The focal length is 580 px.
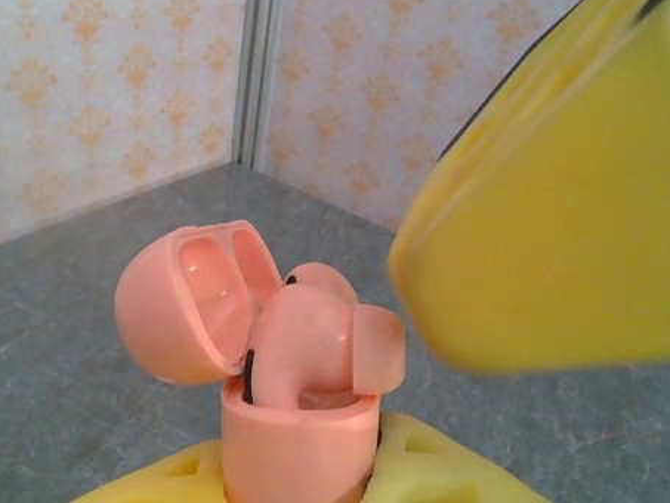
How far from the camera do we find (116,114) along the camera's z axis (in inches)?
26.92

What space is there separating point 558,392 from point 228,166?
54.6 cm

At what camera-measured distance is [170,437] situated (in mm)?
429

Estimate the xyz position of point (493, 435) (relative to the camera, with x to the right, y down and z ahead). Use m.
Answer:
(0.131, 0.153, 0.497)

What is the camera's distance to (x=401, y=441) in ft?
0.267

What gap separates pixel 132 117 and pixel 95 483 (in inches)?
18.43

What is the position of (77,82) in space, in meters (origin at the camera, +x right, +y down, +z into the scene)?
(-0.286, -0.189, 0.621)

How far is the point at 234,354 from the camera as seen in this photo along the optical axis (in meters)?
0.078

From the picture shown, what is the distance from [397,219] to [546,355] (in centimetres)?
77.4

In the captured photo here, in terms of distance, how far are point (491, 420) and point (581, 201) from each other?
19.44 inches

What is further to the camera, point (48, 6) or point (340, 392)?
point (48, 6)

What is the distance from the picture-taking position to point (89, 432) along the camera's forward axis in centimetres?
41.7

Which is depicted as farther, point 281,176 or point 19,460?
point 281,176

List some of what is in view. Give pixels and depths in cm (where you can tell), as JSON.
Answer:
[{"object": "pink case", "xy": [292, 466], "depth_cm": 6.9}, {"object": "lid", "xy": [193, 304]}]

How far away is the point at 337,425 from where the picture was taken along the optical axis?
0.226 ft

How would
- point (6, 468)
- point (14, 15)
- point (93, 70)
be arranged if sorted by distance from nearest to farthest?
point (6, 468) → point (14, 15) → point (93, 70)

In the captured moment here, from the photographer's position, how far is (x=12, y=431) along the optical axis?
0.404m

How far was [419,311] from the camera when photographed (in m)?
0.066
